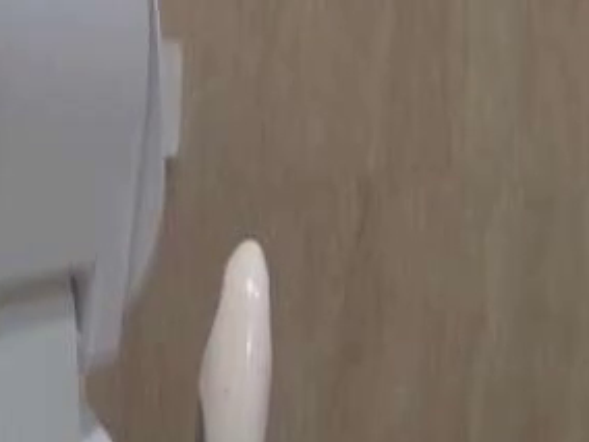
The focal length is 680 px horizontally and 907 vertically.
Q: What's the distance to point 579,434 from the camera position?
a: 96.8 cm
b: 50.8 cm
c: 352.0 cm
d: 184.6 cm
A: b: 50.8 cm
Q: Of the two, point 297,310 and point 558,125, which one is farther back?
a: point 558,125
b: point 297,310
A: b: point 297,310
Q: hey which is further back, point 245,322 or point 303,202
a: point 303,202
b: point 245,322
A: a: point 303,202
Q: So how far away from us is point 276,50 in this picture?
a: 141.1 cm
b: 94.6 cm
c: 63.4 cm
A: c: 63.4 cm
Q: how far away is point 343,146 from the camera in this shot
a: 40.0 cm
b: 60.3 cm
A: b: 60.3 cm
